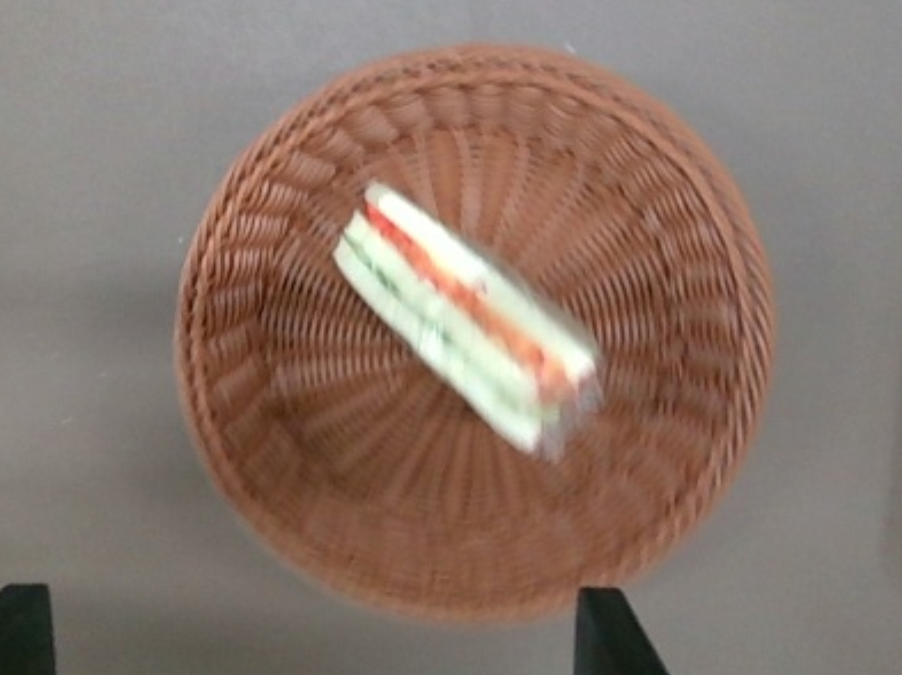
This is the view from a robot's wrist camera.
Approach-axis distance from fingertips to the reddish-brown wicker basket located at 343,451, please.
approximately 32.4 cm

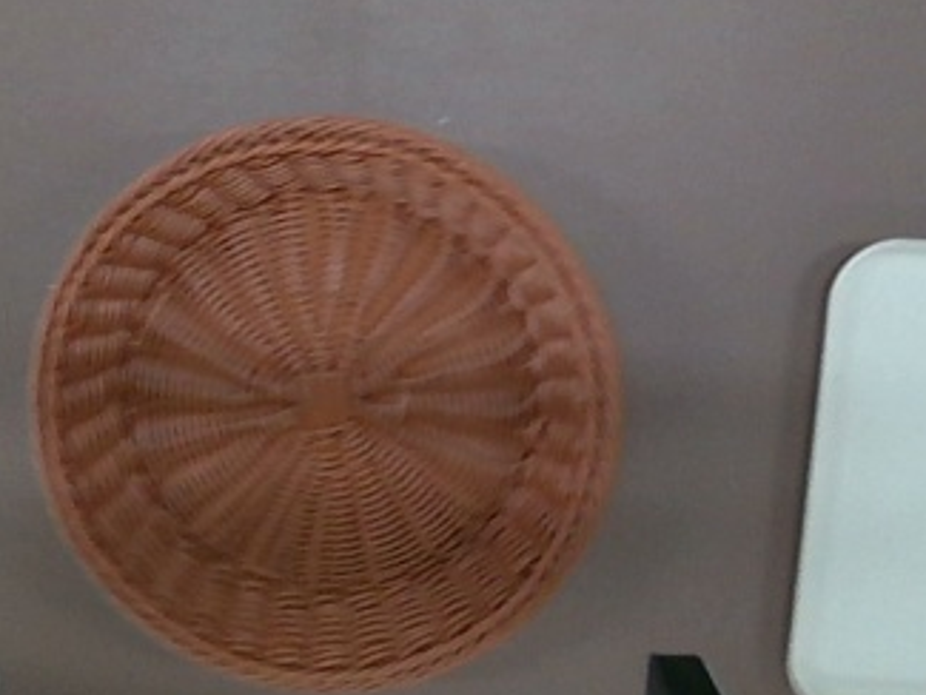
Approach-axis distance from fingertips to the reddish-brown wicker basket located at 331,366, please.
approximately 42.3 cm

